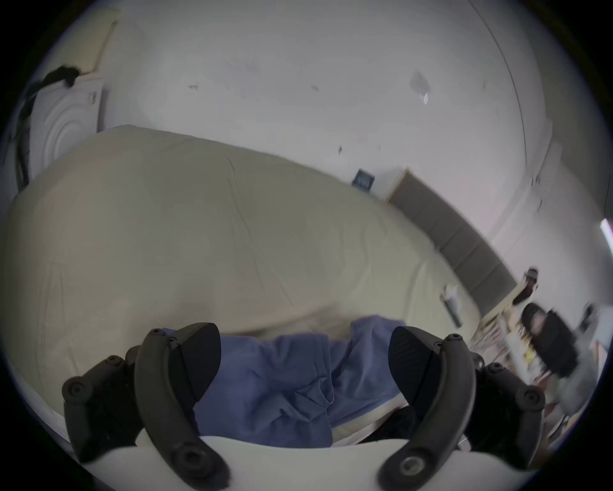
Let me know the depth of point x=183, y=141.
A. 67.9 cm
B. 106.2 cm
A
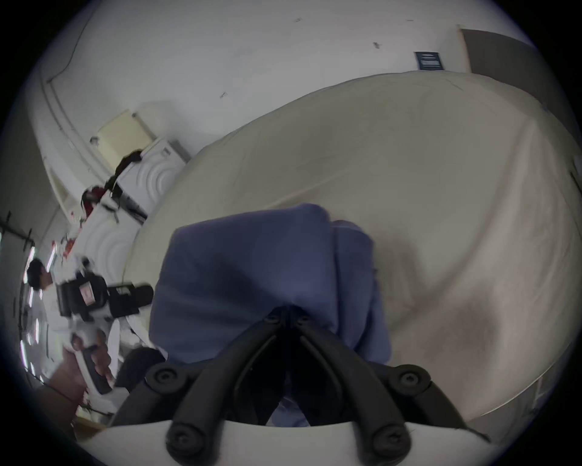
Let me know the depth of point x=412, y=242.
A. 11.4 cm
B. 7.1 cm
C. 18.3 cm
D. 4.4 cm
A
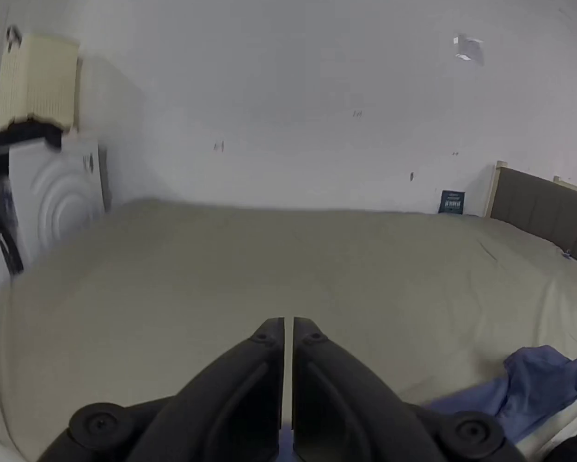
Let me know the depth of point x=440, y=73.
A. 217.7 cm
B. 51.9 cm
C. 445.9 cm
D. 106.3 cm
D
